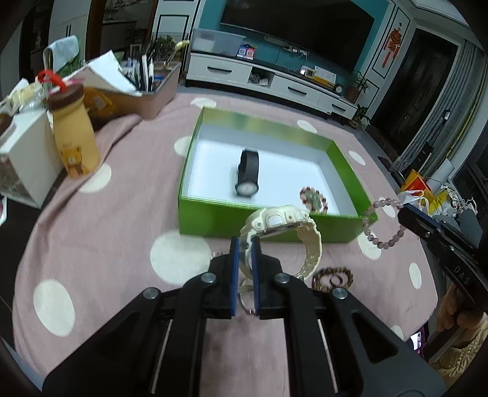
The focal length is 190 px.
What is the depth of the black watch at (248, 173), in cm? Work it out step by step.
Physical span: about 6.7 cm
Edges: (245, 196), (253, 150)
Apparent span = sqrt((253 - 245)^2 + (196 - 150)^2) = 47 px
Depth = focal length * physical span / apparent span = 190 * 6.7 / 47 = 27.1 cm
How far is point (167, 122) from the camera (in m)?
0.36
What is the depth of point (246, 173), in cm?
25.6
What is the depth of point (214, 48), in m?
1.34
